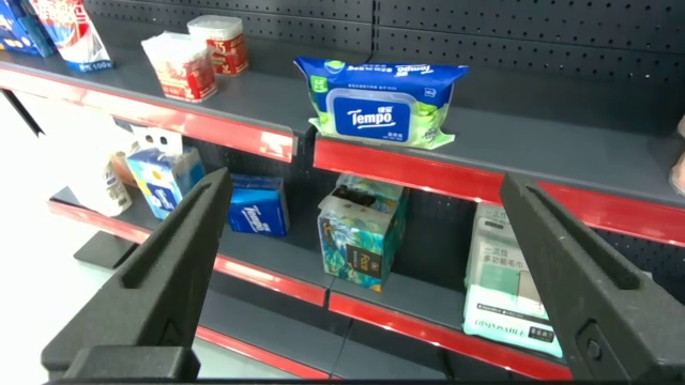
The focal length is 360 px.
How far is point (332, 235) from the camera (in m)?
0.667
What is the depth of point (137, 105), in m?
0.560
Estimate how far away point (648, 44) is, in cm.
53.2
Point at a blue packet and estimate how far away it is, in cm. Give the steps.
Position in the image: (379, 101)
Endpoints: (376, 142), (381, 63)
Size in pixels = sqrt((381 - 376)^2 + (142 - 63)^2) = 79 px
True size: about 9.5 cm
Distance = focal length * true size / size in pixels = 360 * 9.5 / 79 = 43.3 cm
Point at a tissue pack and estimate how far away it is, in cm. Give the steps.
Position in the image: (258, 209)
Endpoints: (257, 232), (261, 176)
Size in pixels = sqrt((261 - 257)^2 + (232 - 176)^2) = 56 px
True size: about 13.1 cm
Distance = focal length * true size / size in pixels = 360 * 13.1 / 56 = 84.2 cm
